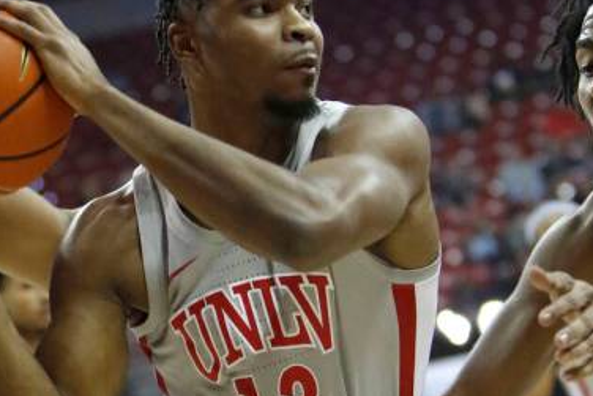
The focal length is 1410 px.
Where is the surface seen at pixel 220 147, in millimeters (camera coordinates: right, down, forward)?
(-145, -95, 2660)

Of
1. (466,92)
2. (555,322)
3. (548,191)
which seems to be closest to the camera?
(555,322)

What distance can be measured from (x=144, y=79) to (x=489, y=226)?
6.15 metres

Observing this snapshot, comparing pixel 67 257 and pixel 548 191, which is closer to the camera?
pixel 67 257

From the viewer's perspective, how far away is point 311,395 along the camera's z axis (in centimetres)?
296

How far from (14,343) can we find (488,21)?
16.2m

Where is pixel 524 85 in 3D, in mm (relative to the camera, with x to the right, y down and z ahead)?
(2656, -1303, 16605)

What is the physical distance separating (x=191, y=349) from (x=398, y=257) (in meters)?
0.49

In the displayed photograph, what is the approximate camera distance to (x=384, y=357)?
3051 millimetres

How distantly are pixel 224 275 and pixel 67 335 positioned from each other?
1.21 feet

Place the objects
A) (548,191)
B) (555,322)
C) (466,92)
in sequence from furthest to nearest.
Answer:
(466,92) → (548,191) → (555,322)

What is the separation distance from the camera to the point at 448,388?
3.17 metres

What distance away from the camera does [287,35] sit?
3120mm

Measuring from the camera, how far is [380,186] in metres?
2.83

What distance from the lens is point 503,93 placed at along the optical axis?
16607 millimetres

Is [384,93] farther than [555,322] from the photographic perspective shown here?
Yes

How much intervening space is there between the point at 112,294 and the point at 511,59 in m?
14.9

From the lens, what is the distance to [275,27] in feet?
10.3

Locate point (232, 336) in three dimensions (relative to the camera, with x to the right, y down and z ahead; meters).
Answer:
(-0.13, 0.29, 2.96)

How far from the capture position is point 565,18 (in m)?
3.67

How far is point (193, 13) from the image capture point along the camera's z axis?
10.7ft

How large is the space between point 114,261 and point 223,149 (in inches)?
21.4

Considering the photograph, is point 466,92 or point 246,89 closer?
point 246,89
